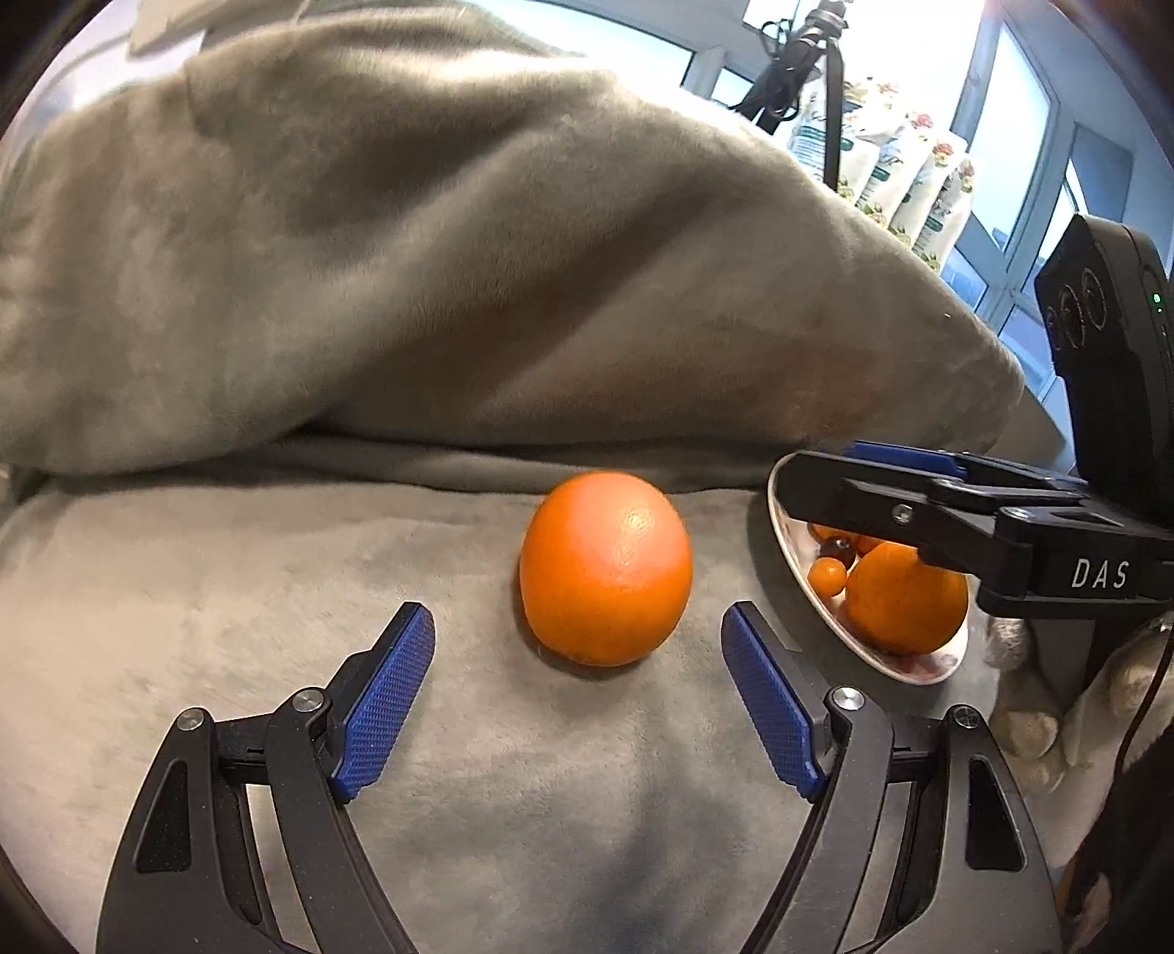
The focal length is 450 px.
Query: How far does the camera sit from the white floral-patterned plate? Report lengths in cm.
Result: about 17.3 centimetres
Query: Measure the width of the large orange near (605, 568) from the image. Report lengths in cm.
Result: about 6.0 centimetres
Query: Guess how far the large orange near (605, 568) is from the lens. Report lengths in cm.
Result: about 13.9 centimetres
